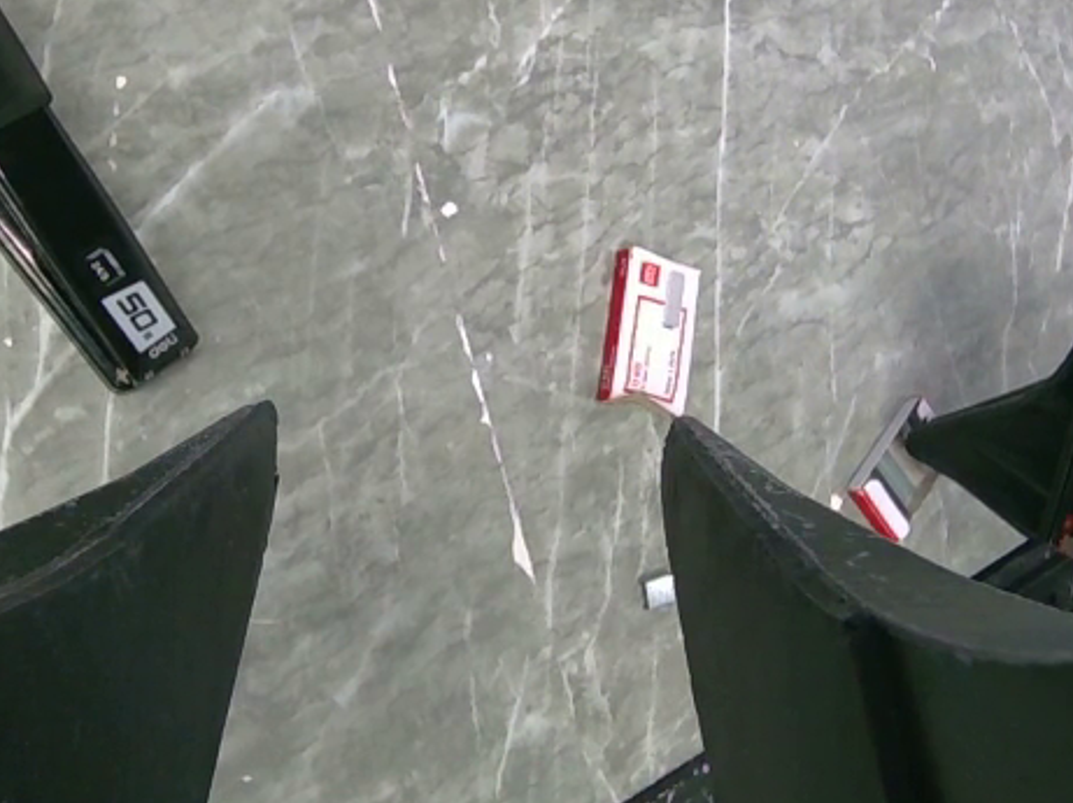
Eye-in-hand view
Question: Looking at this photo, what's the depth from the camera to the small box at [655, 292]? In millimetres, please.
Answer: 395

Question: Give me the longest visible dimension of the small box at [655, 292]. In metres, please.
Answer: 0.062

